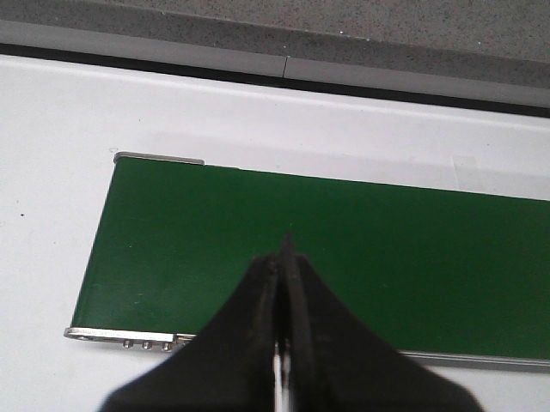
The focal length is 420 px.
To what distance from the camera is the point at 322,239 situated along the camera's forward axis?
1.206 feet

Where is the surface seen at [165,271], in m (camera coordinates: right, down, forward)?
(-0.088, 0.068, 0.339)

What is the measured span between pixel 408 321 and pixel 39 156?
15.54 inches

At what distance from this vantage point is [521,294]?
364 mm

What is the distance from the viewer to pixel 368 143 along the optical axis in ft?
1.670

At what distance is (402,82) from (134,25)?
0.321m

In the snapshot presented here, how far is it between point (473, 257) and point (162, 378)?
369mm

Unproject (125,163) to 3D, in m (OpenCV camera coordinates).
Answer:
(-0.134, -0.021, 0.379)

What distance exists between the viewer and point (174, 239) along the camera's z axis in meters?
0.353

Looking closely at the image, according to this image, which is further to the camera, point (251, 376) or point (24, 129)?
point (24, 129)

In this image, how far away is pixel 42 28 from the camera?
474mm

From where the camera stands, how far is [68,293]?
385mm

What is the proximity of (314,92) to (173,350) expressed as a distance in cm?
34.2

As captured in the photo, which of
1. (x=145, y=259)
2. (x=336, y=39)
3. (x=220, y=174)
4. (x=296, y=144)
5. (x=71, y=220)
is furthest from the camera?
(x=296, y=144)

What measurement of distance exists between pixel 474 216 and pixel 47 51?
1.679ft

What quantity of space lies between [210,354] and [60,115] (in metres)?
0.474

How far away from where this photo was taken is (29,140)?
452 millimetres

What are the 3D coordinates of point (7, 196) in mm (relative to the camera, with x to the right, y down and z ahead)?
(-265, 9, 420)

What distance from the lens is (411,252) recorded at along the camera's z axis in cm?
37.1

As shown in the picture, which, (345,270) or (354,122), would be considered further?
(354,122)

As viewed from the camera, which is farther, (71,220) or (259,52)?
(259,52)

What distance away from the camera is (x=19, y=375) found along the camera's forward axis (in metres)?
0.349

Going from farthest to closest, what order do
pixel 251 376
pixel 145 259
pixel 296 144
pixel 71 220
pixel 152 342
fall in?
1. pixel 296 144
2. pixel 71 220
3. pixel 145 259
4. pixel 152 342
5. pixel 251 376
